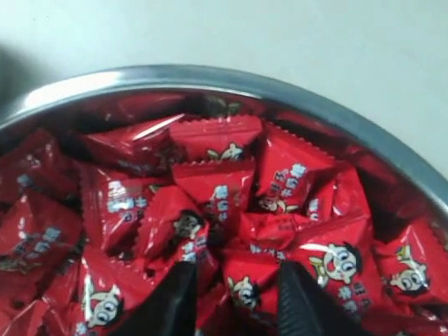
**For the TCP to reach the red candy at column 214, row 138, what translation is needed in the TCP frame? Round it.**
Approximately 1cm to the left, 4cm up and 3cm forward.

**Is the gripper currently to the right of the bowl at column 100, row 101, so that it must move left? Write 1 for yes and 0 for no.**
1

**Is moving up or moving down in the wrist cam view what aims the gripper at the bowl at column 100, row 101?**
Move up in the image.

**I'd like the distance from the camera to the bowl at column 100, row 101. Round it.**
14cm.

